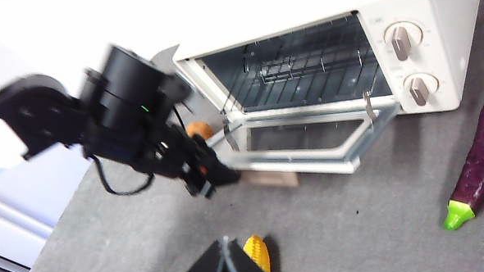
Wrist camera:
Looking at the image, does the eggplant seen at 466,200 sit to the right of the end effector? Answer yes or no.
yes
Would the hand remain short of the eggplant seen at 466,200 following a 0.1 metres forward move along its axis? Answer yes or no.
yes
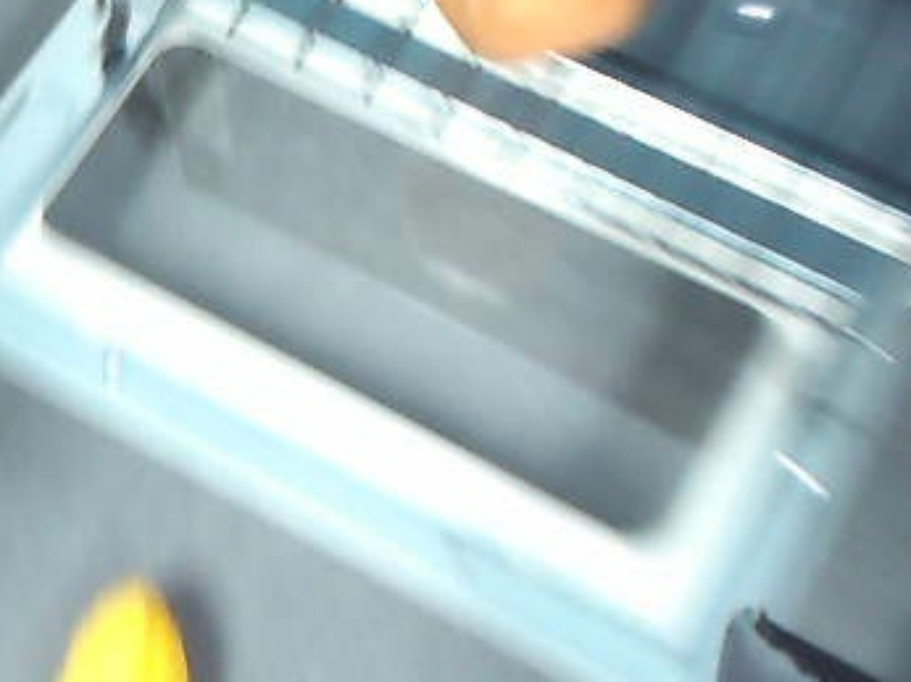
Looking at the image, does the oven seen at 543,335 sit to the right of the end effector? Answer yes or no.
yes
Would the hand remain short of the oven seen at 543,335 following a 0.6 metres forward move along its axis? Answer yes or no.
no
